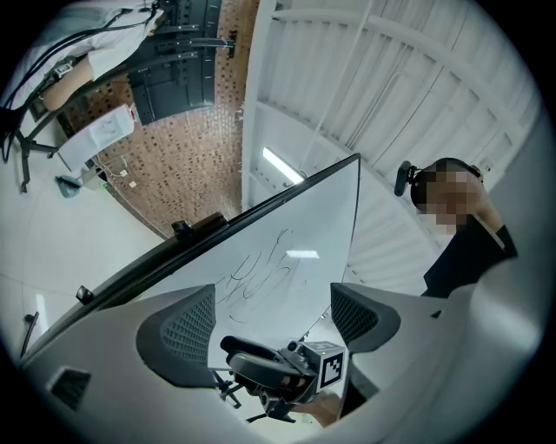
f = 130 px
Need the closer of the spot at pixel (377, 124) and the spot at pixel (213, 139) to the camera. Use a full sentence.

For the spot at pixel (377, 124) versus the spot at pixel (213, 139), closer to the camera is the spot at pixel (377, 124).

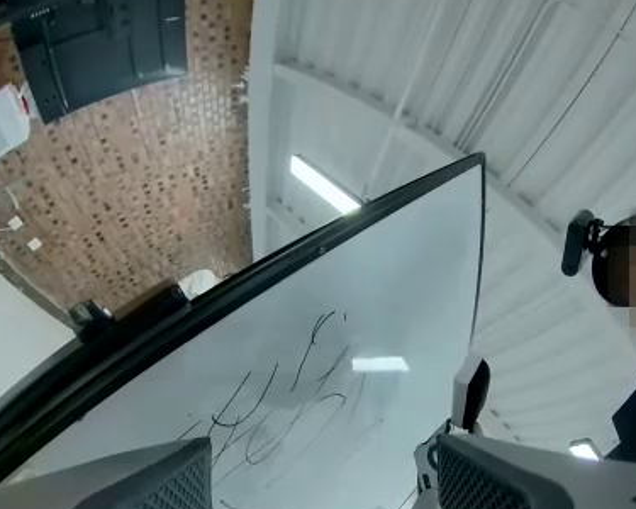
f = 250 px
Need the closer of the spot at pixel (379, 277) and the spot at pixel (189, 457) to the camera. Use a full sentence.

For the spot at pixel (379, 277) versus the spot at pixel (189, 457), closer to the camera is the spot at pixel (189, 457).

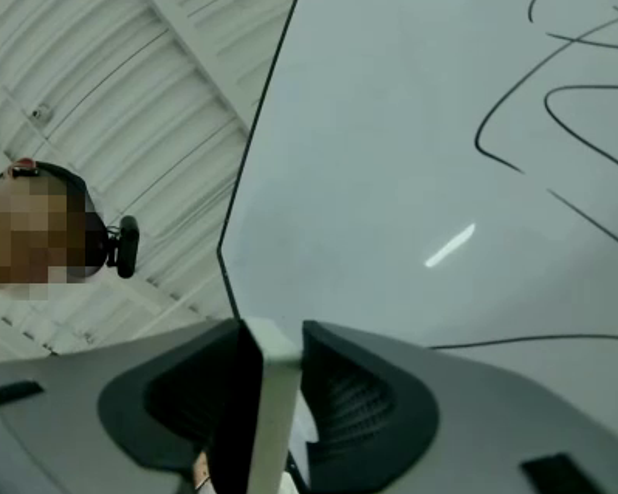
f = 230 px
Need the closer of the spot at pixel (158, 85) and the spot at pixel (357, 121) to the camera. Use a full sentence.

For the spot at pixel (158, 85) versus the spot at pixel (357, 121), closer to the camera is the spot at pixel (357, 121).

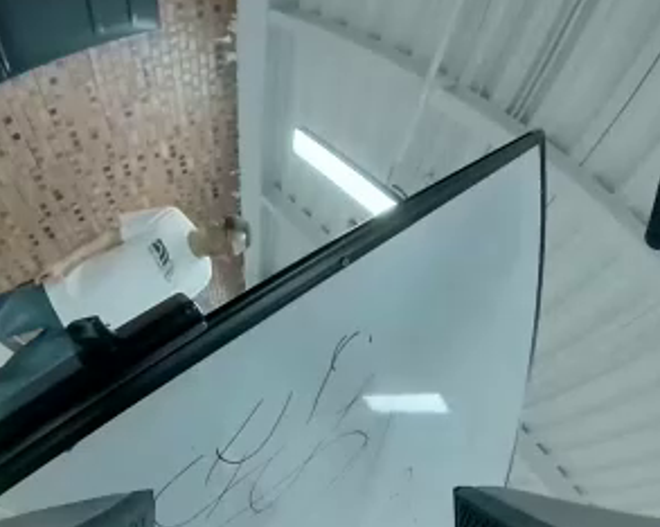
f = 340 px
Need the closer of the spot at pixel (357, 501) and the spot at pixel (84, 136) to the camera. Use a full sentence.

For the spot at pixel (357, 501) versus the spot at pixel (84, 136), closer to the camera is the spot at pixel (357, 501).

